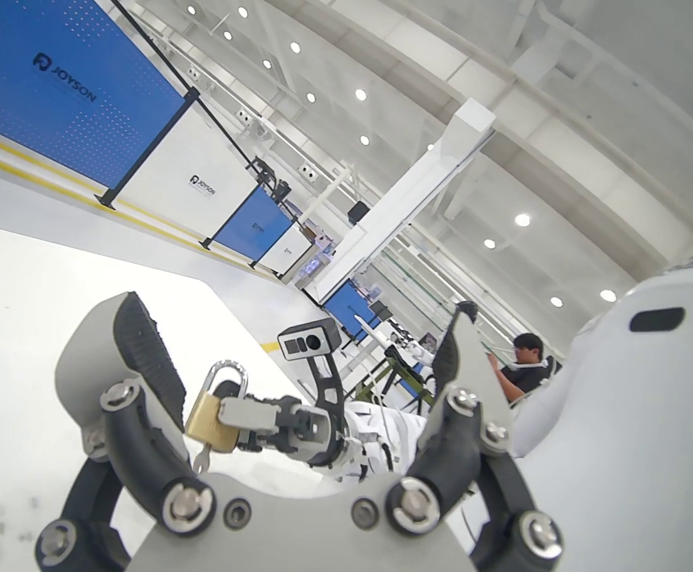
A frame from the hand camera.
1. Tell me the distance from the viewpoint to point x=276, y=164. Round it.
Roughly 273 inches from the viewpoint.
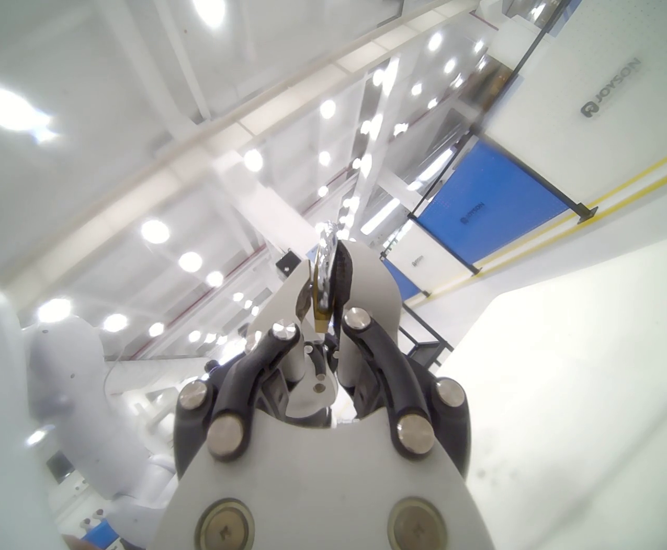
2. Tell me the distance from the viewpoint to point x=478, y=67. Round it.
Roughly 164 inches from the viewpoint.
